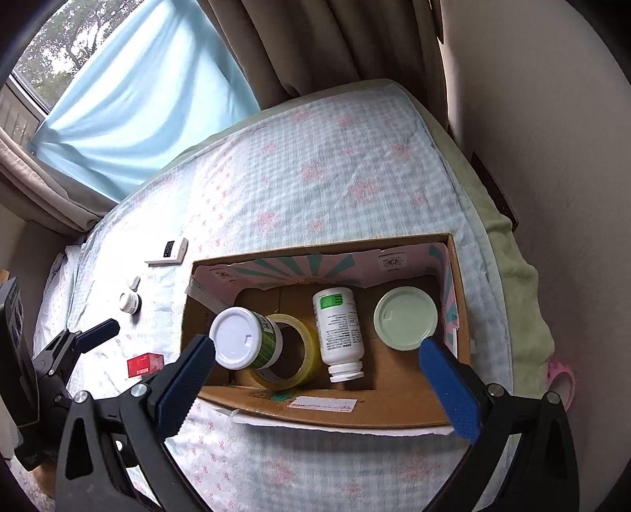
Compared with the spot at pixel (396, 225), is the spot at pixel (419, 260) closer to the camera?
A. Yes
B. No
A
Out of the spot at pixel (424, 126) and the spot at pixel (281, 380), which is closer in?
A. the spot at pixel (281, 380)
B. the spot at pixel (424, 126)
A
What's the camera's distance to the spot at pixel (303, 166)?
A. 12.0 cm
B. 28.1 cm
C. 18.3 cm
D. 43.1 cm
D
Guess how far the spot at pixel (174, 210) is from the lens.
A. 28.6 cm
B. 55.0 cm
B
